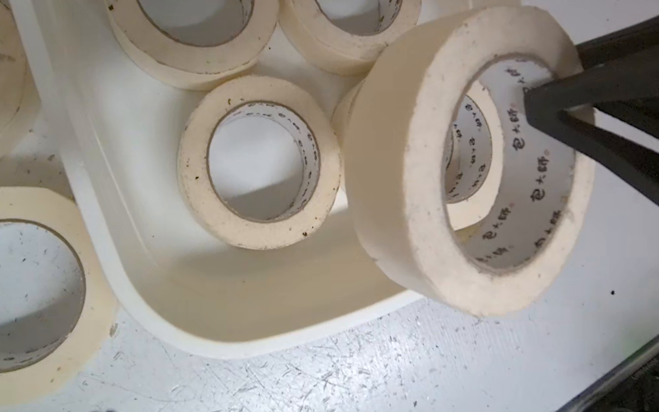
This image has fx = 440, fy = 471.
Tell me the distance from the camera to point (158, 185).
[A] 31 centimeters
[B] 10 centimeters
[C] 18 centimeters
A

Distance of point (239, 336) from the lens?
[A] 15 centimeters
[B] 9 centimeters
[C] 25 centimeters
C

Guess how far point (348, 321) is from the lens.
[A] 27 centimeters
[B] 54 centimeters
A

